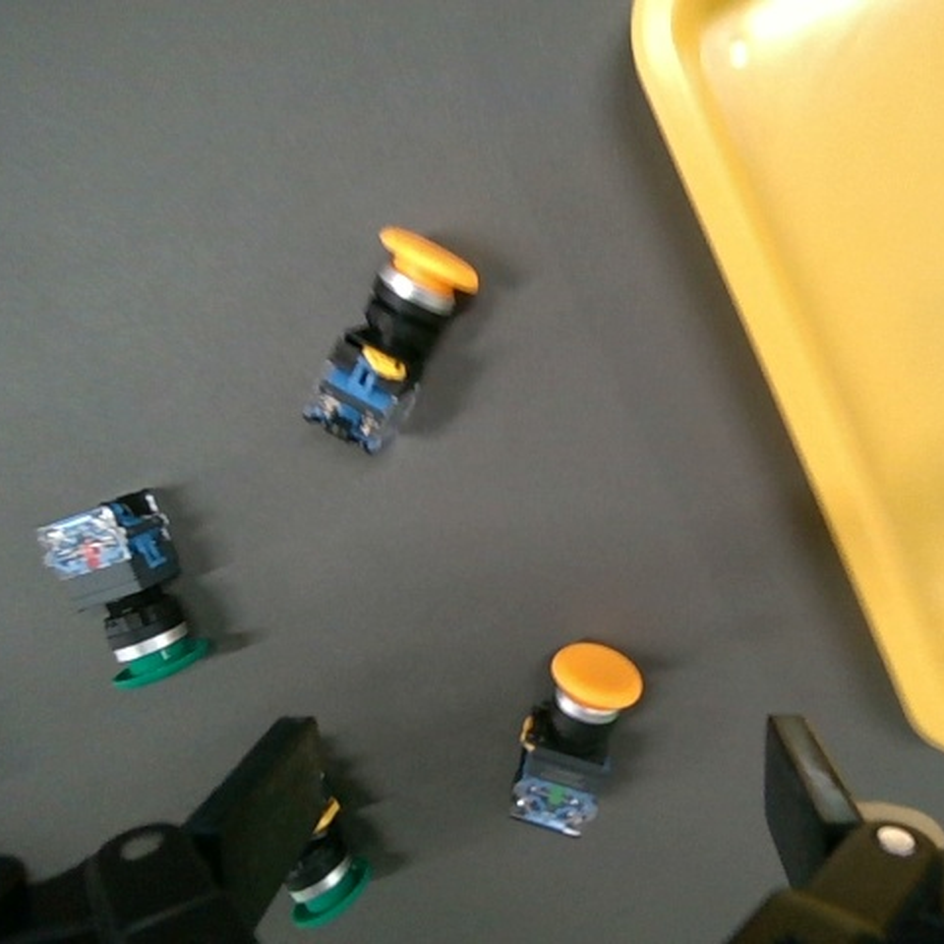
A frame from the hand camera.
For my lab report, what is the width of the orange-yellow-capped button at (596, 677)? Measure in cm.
Best guess: 3.9 cm.

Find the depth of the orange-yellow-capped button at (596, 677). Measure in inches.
12.5 in or so.

